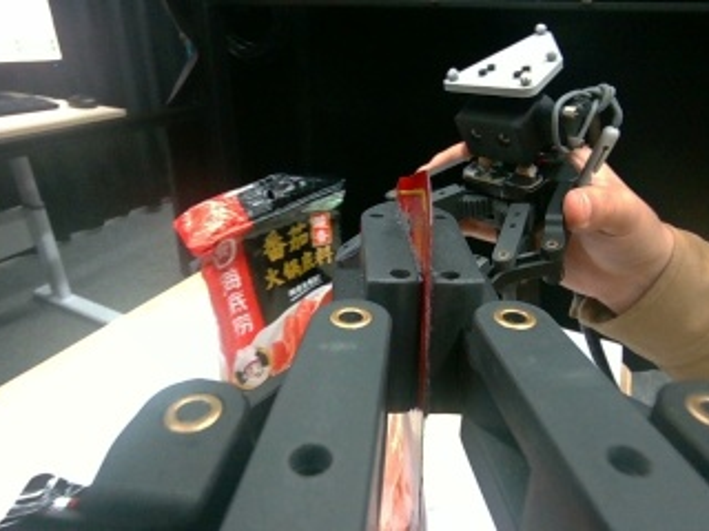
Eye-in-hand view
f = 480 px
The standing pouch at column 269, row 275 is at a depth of 419 mm.
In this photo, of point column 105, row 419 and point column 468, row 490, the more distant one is point column 105, row 419.
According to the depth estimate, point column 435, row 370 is 89 mm from the camera.
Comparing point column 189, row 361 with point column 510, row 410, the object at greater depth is point column 189, row 361.
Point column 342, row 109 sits 1288 mm from the camera.
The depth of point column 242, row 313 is 408 mm.
